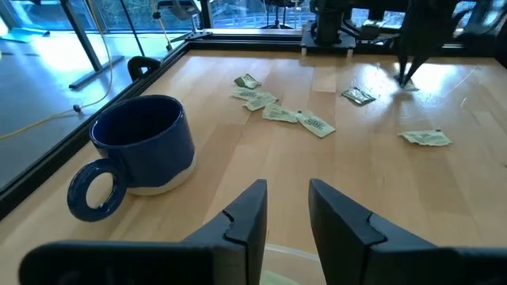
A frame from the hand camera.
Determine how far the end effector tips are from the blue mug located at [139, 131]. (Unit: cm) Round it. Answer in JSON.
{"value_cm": 30}
